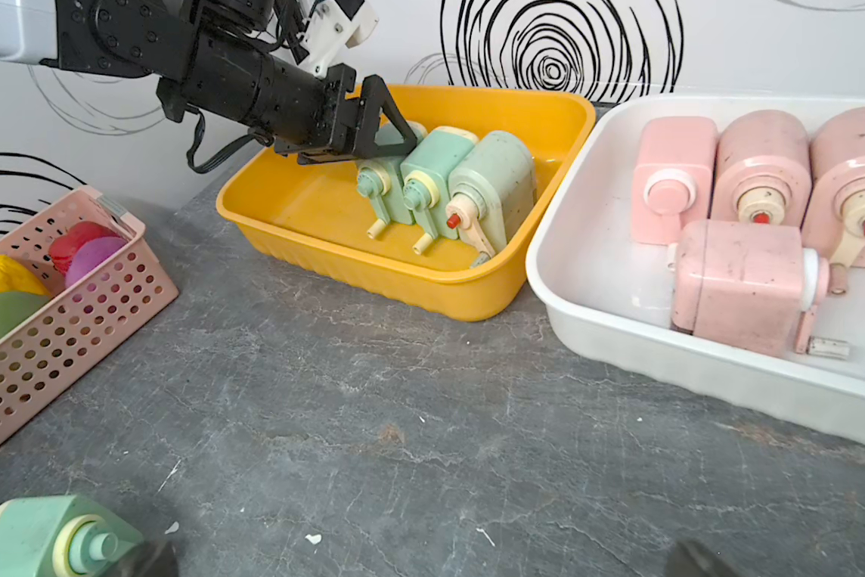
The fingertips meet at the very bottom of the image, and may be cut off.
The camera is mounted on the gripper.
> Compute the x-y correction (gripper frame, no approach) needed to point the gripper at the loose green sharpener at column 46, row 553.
left: 8.7 in, then down: 7.2 in
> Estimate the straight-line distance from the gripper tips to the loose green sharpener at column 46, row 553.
12.5 in
